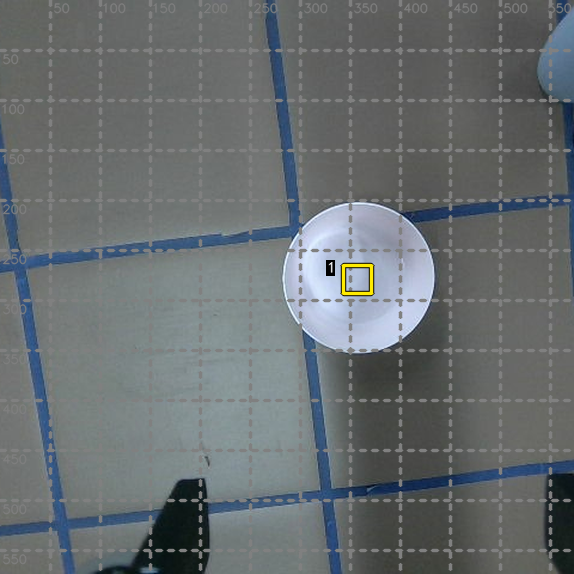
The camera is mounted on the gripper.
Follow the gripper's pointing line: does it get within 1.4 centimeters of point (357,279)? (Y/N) N
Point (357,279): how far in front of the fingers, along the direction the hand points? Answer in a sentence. The axial distance from the jaws to point (357,279) is 32.5 centimeters.
